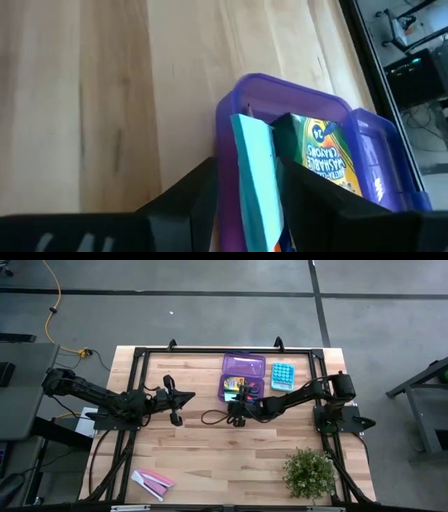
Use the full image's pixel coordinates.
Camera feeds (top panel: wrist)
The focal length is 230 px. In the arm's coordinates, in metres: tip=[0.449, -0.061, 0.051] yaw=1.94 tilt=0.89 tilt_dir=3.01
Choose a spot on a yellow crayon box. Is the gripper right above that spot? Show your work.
Yellow crayon box: at (322, 157)
Where the gripper would land: (201, 180)
Error right in the picture ≈ 0.089 m
Error up in the picture ≈ 0.020 m
Picture right, in the arm's axes = (cos(yaw), sin(yaw)) = (cos(1.94), sin(1.94)) = (-0.361, 0.933)
Picture up, in the arm's axes = (-sin(yaw), cos(yaw)) = (-0.933, -0.361)
Move = error right × picture right + error up × picture up = 0.089 × (-0.361, 0.933) + 0.020 × (-0.933, -0.361) = (-0.051, 0.076) m
Target = tip + move = (0.449, -0.061) + (-0.051, 0.076) = (0.398, 0.015) m
Distance to move = √((-0.051)² + 0.076²) = 0.092 m
Lined up (within 0.02 m)? 0.092 ≥ 0.02, so no
